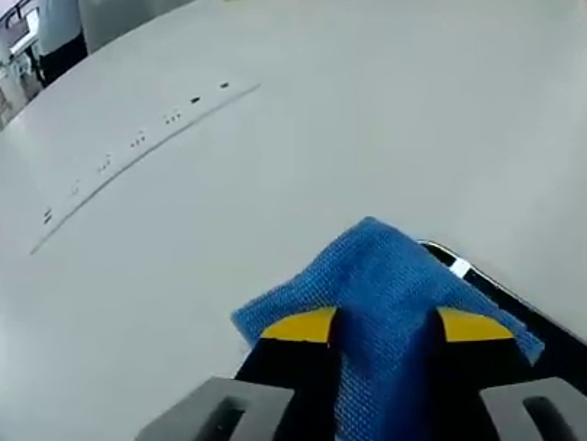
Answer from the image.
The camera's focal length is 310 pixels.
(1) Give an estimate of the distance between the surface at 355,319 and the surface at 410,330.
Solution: 22 millimetres
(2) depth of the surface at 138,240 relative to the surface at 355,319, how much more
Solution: 77 millimetres
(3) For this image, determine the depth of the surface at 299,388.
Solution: 72 millimetres
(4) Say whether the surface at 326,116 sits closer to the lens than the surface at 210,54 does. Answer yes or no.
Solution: yes
